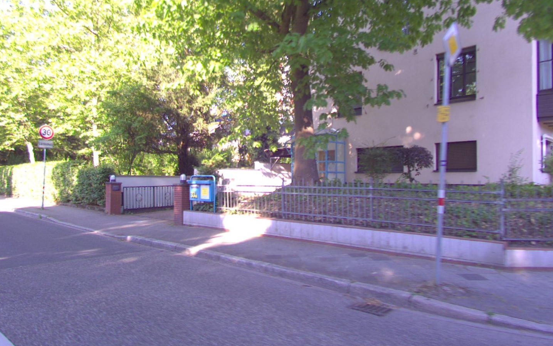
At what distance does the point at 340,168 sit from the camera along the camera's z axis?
17.3 m

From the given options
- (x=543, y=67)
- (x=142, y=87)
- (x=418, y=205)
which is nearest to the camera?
(x=418, y=205)

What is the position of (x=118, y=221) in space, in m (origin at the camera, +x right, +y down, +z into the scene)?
(-5.17, 1.53, 12.40)

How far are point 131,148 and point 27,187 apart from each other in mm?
9585

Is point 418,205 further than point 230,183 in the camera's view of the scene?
No

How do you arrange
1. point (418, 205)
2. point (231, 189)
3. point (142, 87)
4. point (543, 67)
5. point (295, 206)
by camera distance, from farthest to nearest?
point (142, 87) → point (543, 67) → point (231, 189) → point (295, 206) → point (418, 205)

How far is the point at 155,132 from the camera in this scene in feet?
53.2

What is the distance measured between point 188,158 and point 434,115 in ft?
39.9

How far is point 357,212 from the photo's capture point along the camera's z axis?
8544mm

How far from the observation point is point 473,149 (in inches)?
536

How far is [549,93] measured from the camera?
12.4m

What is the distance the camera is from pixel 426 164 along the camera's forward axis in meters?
12.3

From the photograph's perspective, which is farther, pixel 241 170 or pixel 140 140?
pixel 241 170

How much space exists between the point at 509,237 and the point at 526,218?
124 centimetres

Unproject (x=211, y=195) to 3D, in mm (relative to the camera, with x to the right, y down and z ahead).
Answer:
(-1787, 599, 10453)

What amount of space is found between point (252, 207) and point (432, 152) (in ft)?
20.8

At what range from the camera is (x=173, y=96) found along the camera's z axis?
17548 millimetres

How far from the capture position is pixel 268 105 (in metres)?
14.0

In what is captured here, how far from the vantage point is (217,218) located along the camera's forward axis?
10189 mm

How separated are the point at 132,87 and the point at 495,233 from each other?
13.6 meters

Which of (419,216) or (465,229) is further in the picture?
(419,216)

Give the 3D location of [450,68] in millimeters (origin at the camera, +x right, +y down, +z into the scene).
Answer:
(2229, -1306, 5024)

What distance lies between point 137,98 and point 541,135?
47.8 feet
